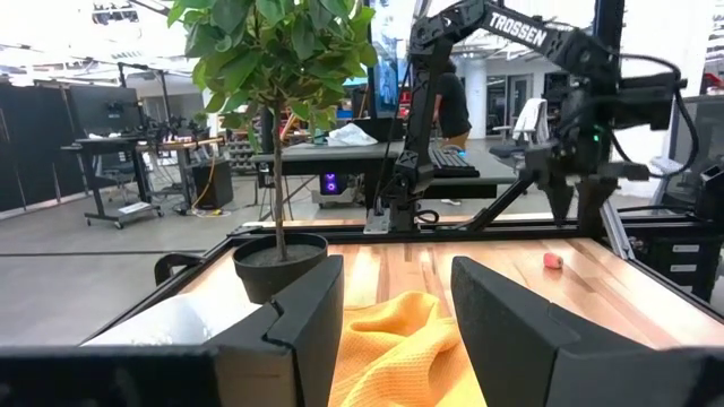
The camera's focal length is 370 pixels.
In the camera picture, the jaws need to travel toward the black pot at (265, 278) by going down.
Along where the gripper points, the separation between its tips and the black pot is 299 millimetres.
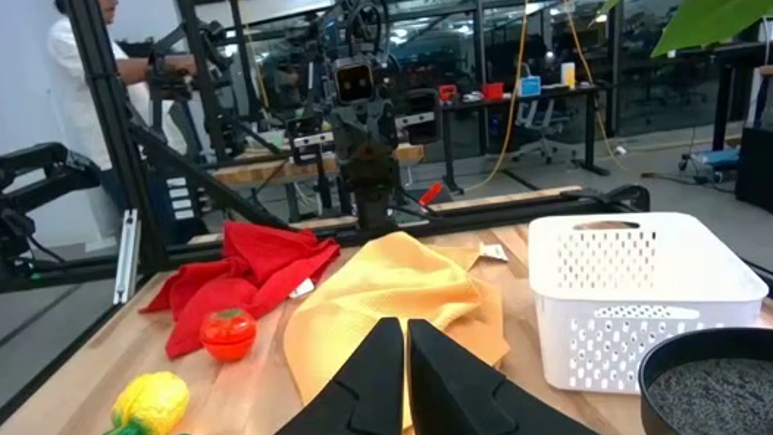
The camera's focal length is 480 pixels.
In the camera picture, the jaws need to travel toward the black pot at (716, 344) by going down.
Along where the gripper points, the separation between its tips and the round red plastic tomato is 317 millimetres.
